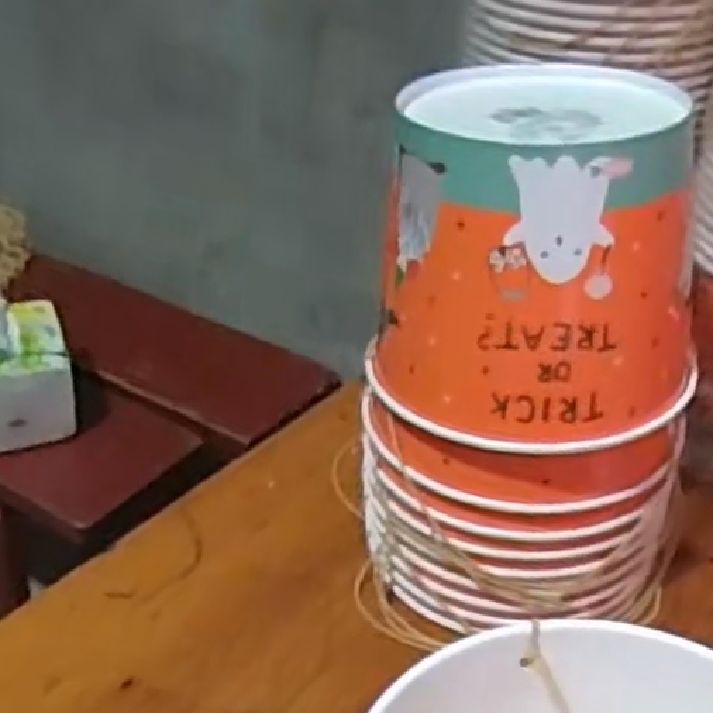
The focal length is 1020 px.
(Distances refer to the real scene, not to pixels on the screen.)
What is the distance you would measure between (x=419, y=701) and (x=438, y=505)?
0.546 feet

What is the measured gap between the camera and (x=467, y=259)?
0.432 m

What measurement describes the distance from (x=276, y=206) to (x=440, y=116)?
0.775m

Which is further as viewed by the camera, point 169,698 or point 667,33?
point 667,33

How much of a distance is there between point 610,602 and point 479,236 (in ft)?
0.699

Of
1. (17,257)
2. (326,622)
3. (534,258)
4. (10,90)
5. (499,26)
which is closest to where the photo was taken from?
(534,258)

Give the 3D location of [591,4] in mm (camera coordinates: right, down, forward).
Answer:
(129, -192, 561)

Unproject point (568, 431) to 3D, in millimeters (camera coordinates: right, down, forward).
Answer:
(94, 33, 449)

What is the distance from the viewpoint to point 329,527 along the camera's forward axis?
0.587m

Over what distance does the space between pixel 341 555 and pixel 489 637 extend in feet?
0.734

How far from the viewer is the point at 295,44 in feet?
3.772

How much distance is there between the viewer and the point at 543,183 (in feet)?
1.341

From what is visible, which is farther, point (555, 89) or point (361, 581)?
point (361, 581)

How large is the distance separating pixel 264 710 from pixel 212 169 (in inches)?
35.27

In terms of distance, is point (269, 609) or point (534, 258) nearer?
point (534, 258)

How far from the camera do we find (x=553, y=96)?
1.532 feet

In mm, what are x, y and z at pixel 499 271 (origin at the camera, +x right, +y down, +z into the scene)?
(60, -36, 425)

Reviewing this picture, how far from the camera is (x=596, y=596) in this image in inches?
19.99

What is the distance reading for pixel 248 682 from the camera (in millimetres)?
492

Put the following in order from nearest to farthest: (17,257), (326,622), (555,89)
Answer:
(555,89)
(326,622)
(17,257)

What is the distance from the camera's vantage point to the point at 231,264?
1279 mm

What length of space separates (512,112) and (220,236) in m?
0.855

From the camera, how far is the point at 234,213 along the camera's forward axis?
1.264 metres
